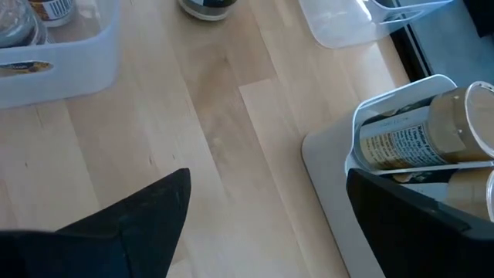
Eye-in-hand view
Question: Is the jar already there seen at column 436, row 132 sitting left or right of the fingertips? Reply in plain English.
Answer: In the photo, the jar already there seen at column 436, row 132 is found to the right of the gripper.

Question: How far into the scene is the jar already there seen at column 436, row 132, counting from the camera? (Unit: millimeters) A rough figure will do. Reply in plain English.
Answer: Relative to the camera, the jar already there seen at column 436, row 132 sits at a depth of 186 millimeters.

